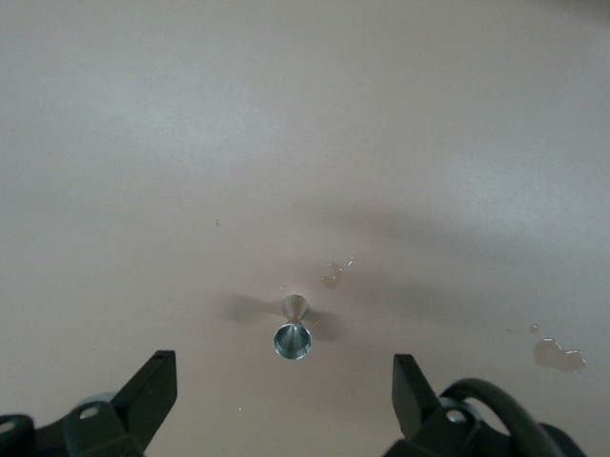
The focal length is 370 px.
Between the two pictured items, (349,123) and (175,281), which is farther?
(175,281)

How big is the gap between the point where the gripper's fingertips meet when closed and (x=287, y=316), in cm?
39.8

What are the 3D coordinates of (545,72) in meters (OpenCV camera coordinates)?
(0.338, -0.227, 0.520)

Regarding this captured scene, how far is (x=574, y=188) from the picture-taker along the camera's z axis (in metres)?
0.550

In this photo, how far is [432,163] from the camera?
0.540 m

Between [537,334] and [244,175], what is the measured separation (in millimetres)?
526

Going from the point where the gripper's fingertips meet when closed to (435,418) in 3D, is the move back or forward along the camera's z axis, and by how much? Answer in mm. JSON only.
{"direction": "back", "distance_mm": 61}

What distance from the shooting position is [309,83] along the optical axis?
519 mm

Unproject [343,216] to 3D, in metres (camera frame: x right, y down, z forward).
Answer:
(0.053, -0.024, 0.552)

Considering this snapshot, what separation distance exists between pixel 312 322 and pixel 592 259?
1.467 feet

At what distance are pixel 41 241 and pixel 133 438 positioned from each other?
59.0cm

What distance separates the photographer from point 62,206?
0.543 m

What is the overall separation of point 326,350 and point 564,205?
0.428 meters

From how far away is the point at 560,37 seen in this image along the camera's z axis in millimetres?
513

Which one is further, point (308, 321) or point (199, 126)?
point (308, 321)

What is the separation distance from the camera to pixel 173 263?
560mm

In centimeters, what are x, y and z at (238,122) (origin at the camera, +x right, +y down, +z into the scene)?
(-9.9, -15.8, 52.6)

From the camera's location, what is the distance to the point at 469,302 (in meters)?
0.578

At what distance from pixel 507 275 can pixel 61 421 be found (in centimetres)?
60.3

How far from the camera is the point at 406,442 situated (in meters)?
0.086

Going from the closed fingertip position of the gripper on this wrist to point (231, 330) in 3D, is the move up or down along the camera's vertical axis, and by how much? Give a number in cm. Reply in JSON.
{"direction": "down", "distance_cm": 9.2}

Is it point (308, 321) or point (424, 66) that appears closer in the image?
point (424, 66)

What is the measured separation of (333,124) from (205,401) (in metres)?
0.482

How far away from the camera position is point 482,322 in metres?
0.584

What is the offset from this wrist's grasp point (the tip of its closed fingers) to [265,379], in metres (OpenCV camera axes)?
(-0.058, 0.175, 0.430)
